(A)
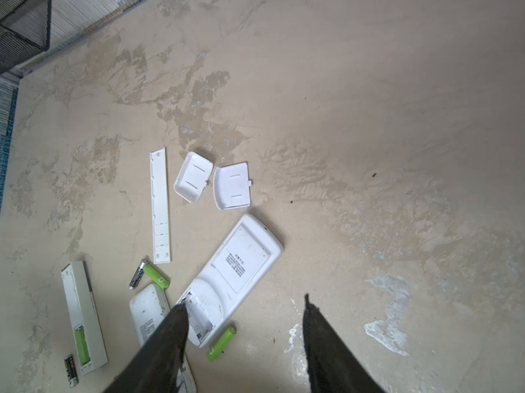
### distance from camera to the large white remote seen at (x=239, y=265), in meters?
0.232 m.

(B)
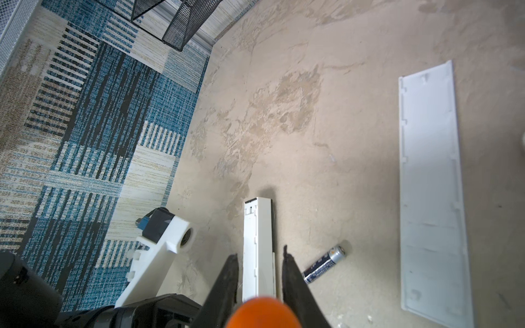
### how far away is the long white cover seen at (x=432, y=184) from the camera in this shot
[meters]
0.116 m.

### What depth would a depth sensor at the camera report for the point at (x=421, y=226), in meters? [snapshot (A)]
0.198 m.

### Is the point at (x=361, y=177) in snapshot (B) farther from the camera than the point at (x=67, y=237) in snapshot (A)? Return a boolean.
False

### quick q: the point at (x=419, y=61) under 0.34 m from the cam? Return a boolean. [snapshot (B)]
True

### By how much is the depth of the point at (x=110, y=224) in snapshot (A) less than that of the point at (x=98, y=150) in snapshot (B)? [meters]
0.142 m.

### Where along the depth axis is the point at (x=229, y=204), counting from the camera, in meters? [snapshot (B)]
0.278 m.

